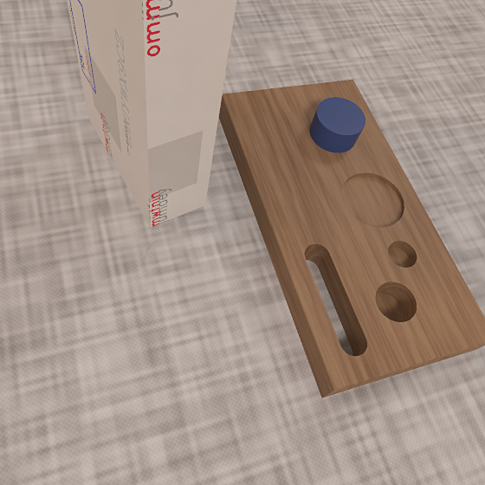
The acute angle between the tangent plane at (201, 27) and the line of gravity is 0 deg.
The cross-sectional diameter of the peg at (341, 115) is 1in.
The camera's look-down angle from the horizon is 60 deg.
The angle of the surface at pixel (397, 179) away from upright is 90 deg.
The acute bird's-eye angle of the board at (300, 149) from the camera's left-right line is 73 deg.
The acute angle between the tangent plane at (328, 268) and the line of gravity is 0 deg.
